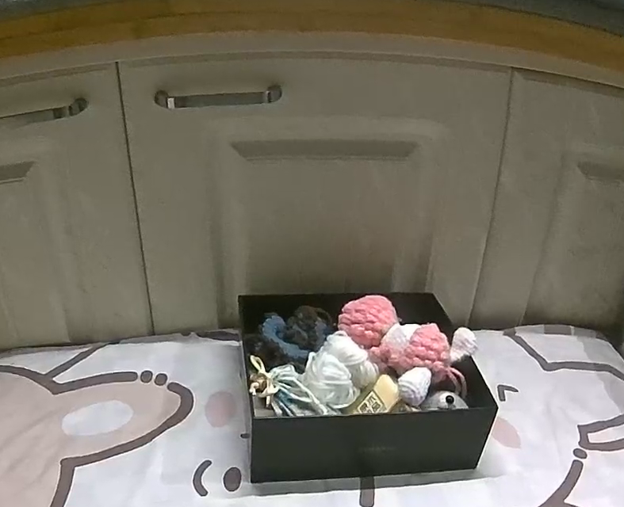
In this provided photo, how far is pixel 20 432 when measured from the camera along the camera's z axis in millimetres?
458

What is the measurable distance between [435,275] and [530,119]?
20.2cm

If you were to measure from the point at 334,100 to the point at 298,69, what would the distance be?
0.05 meters

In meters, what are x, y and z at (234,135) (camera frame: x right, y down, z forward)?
(-0.065, -0.106, 0.512)

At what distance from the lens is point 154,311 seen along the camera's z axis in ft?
1.84

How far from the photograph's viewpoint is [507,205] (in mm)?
610

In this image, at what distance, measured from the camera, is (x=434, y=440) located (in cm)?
44.0

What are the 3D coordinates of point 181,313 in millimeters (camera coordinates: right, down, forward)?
(-130, 59, 572)

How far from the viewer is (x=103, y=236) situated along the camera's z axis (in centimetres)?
51.0

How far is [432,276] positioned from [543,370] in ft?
0.52

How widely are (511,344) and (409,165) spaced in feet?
0.70

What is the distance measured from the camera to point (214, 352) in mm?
551

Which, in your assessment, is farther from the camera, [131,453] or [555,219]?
[555,219]

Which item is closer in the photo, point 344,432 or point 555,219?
point 344,432

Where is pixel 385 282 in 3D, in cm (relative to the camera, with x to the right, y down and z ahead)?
(8.0, 3.0, 63.1)

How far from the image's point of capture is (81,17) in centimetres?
39.3

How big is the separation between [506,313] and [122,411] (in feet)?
1.47

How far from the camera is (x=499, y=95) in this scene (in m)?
0.56

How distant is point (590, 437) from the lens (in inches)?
18.69

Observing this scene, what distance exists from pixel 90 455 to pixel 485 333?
0.42 meters

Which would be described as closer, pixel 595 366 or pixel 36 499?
pixel 36 499
